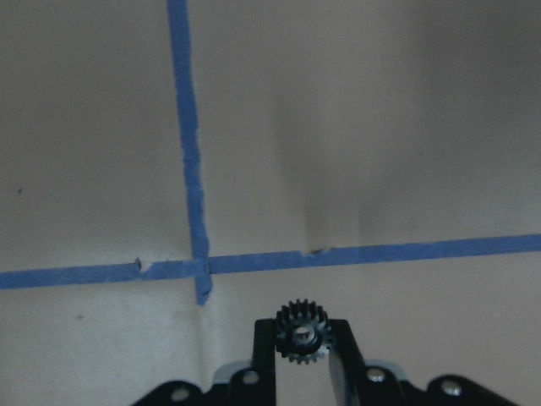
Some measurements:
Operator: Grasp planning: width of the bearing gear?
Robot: 2.0 cm.
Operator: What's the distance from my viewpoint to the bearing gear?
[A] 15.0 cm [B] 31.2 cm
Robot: A
